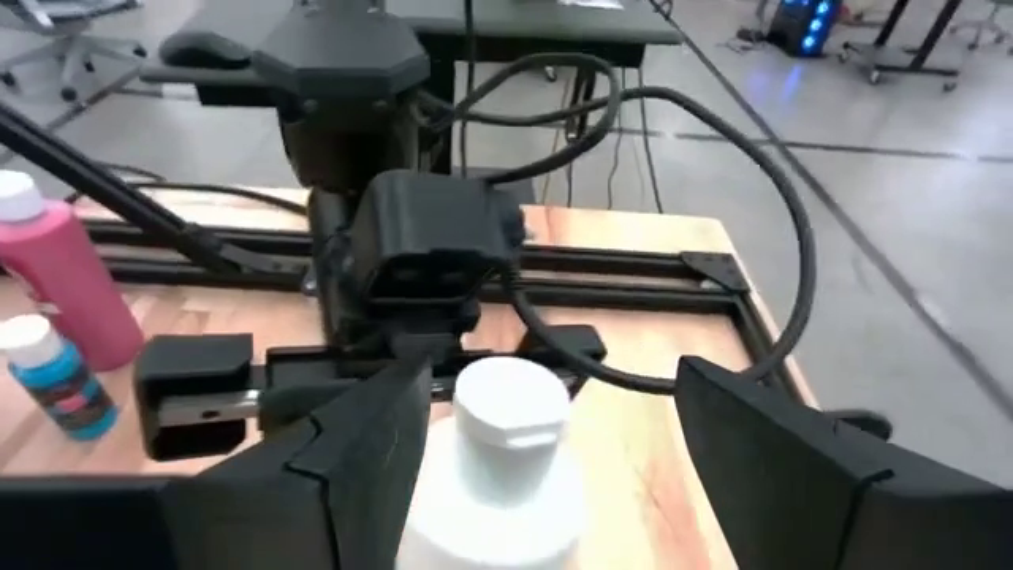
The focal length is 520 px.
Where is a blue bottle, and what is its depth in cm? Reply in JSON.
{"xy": [48, 366], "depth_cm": 32.8}
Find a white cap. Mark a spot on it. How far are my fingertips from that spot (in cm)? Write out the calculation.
Where the fingertips would meet: at (557, 375), depth ≈ 10.9 cm
White cap: at (29, 339), depth ≈ 31.5 cm
Forward = object depth − fingertip depth = 31.5 − 10.9 = 20.6 cm
Right of the fingertips ≈ -30.6 cm
Down from the fingertips ≈ 1.3 cm
Total distance = √(forward² + right² + down²) = √(20.6² + (-30.6)² + 1.3²) = 36.9 cm
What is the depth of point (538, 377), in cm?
15.7
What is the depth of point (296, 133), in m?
0.207
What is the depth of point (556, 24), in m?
0.783
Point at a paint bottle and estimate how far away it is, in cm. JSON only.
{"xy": [51, 260], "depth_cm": 34.6}
